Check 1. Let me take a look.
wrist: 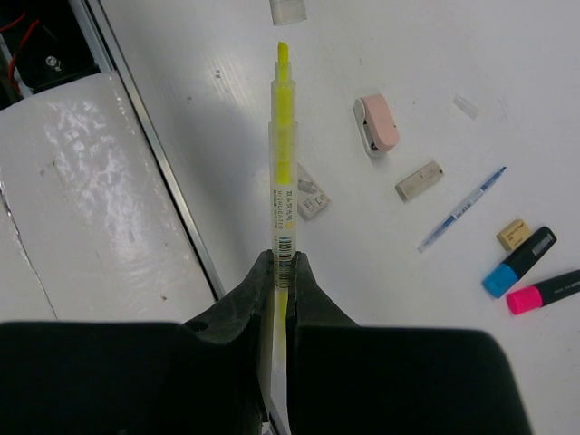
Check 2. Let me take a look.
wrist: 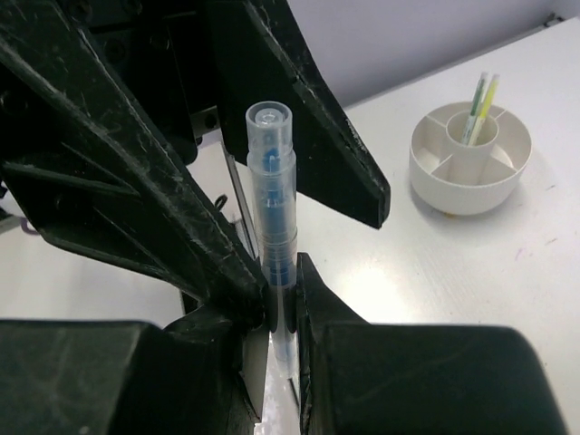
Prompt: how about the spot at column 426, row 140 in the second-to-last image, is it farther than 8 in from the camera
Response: Yes

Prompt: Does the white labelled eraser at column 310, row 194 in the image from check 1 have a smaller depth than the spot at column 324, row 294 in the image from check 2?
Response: No

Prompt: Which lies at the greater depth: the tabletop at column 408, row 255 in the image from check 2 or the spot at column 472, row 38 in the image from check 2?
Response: spot at column 472, row 38 in the image from check 2

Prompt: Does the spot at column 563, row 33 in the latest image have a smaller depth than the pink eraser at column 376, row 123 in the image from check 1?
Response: No

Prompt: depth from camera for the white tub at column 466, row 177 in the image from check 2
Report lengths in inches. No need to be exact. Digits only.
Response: 19

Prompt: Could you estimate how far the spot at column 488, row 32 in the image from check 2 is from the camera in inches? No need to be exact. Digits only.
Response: 27

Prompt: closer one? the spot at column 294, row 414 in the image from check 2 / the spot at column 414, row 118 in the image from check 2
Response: spot at column 294, row 414 in the image from check 2

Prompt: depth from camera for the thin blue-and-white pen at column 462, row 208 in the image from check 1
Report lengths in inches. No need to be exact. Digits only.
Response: 16

